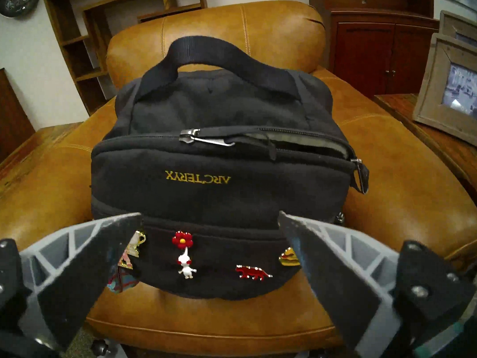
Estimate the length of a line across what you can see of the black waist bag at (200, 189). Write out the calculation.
True size ≈ 25.4 cm
Endpoints: (130, 271), (302, 72)
Size in the image = √((302 − 130)² + (271 − 72)²) = 263 px
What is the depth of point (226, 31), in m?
0.680
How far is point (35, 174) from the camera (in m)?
0.484
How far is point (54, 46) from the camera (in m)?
1.692
